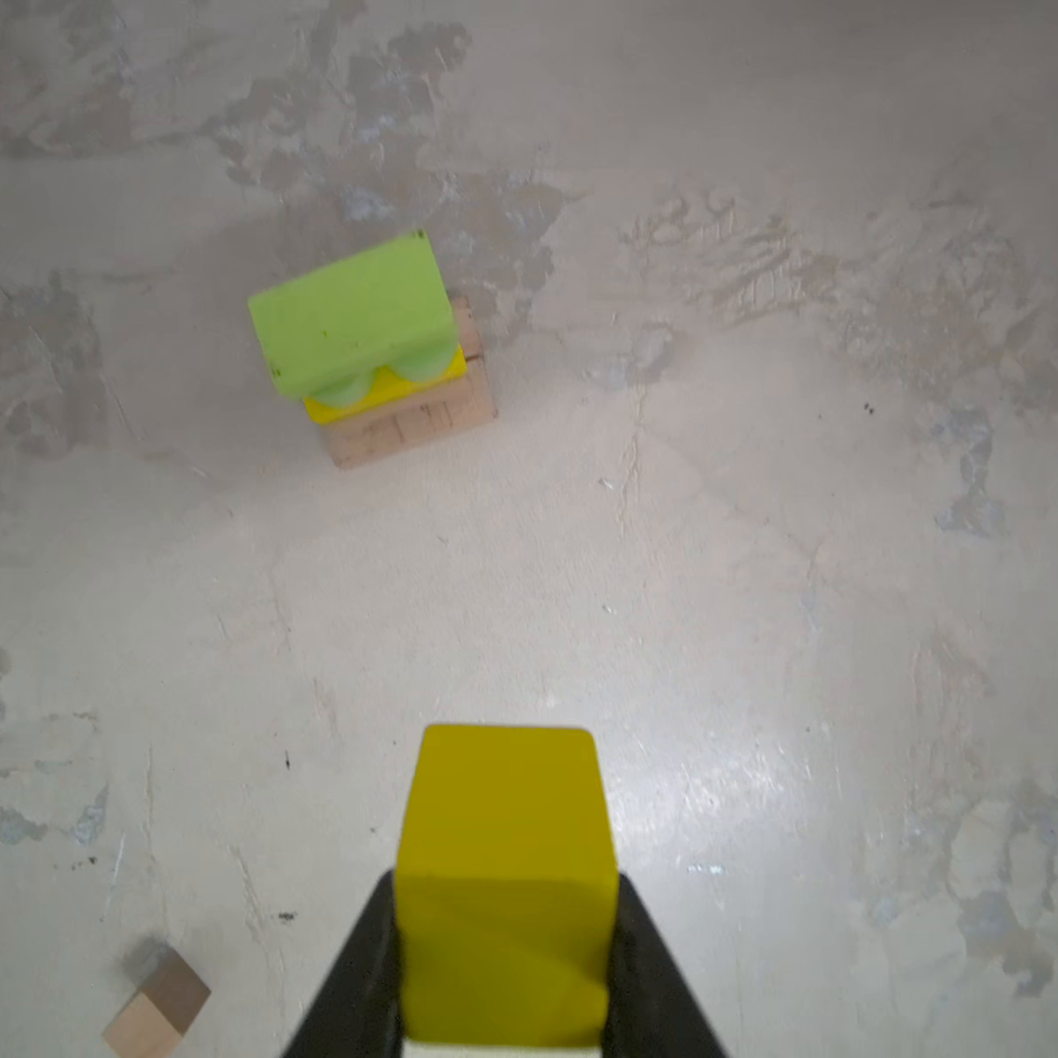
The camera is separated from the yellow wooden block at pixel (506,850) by 7.9 centimetres.
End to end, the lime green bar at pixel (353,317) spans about 5.9 centimetres.
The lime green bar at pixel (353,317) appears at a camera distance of 18.5 centimetres.
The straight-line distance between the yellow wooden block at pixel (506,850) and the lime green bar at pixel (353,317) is 15.2 centimetres.
